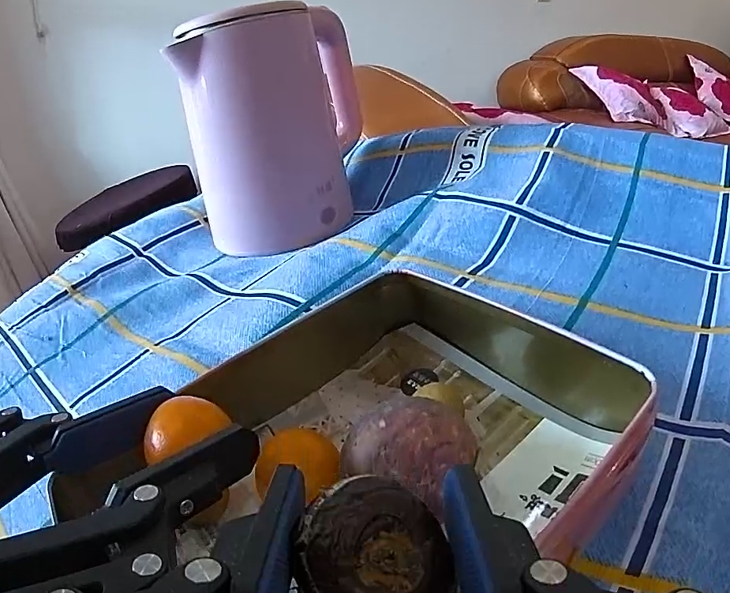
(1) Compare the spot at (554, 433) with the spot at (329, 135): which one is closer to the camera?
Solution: The spot at (554, 433)
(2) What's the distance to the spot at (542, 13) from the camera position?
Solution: 2.239 meters
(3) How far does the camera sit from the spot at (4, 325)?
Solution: 0.357 meters
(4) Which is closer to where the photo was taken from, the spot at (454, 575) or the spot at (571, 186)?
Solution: The spot at (454, 575)
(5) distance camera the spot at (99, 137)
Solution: 1.912 meters
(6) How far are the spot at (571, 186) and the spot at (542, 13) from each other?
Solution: 2.548 meters
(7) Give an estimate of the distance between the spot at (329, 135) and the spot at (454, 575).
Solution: 0.385 meters
